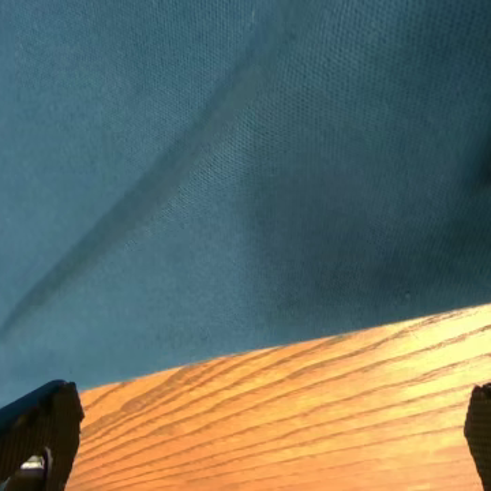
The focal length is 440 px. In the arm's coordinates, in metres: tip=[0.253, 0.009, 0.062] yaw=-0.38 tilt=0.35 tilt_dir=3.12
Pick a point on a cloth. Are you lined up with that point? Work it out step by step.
Cloth: pixel (165, 183)
Spot straight below the gripper: (340, 243)
Gap right in the image ≈ -0.066 m
Gap up in the image ≈ 0.014 m
Image right, in the arm's axes = (cos(yaw), sin(yaw)) = (cos(-0.38), sin(-0.38)) = (0.929, -0.371)
Image up, in the arm's axes = (-sin(yaw), cos(yaw)) = (0.371, 0.929)
Move = gap right · image right + gap up · image up = -0.066 · (0.929, -0.371) + 0.014 · (0.371, 0.929) = (-0.056, 0.037) m
Target = tip + move = (0.253, 0.009) + (-0.056, 0.037) = (0.197, 0.046) m
Distance to move = √((-0.056)² + 0.037²) = 0.067 m
Lined up (within 0.02 m)? 0.067 ≥ 0.02, so no
